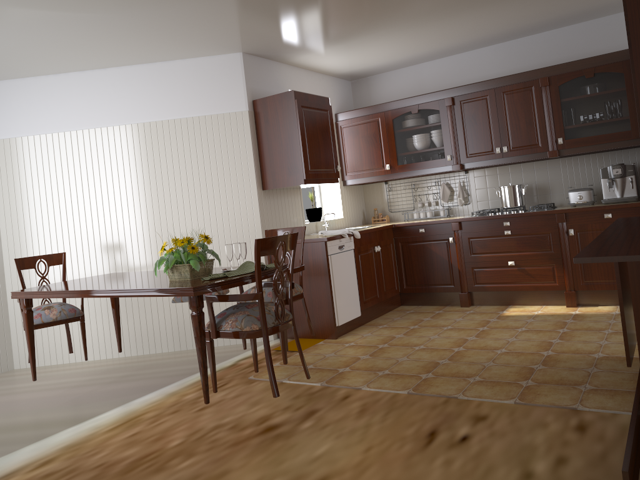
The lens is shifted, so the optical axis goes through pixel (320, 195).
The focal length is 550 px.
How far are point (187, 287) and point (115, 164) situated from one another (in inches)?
99.5

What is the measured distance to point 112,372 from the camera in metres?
4.19

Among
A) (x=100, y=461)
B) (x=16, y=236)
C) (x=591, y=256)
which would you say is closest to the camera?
(x=591, y=256)

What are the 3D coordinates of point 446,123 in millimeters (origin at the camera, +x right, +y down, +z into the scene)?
(1196, -684, 5219)

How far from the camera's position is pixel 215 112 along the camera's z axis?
4698 millimetres

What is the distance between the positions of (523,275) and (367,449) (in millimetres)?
2896

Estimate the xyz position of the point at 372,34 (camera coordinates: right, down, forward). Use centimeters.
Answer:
(44, -135, 461)

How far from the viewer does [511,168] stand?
5.36 m

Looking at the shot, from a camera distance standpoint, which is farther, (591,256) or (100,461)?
(100,461)

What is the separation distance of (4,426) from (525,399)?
2920mm

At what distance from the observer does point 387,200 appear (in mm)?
6059

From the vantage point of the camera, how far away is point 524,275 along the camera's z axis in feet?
15.7

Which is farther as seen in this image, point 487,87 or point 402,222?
point 402,222

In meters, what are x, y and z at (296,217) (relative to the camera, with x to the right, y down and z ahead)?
(-0.22, 0.20, 5.11)

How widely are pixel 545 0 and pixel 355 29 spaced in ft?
4.82

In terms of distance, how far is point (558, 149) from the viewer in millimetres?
4699

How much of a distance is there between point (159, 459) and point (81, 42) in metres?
2.93

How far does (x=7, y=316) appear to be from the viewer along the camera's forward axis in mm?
4664

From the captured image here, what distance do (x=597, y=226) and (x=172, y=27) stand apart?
3.63 m

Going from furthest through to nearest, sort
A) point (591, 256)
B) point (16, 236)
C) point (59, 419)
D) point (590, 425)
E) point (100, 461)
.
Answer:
point (16, 236) > point (59, 419) > point (100, 461) > point (590, 425) > point (591, 256)

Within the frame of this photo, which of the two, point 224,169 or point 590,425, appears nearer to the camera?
point 590,425

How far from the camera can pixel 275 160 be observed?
15.2 feet

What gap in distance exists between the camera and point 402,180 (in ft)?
19.7
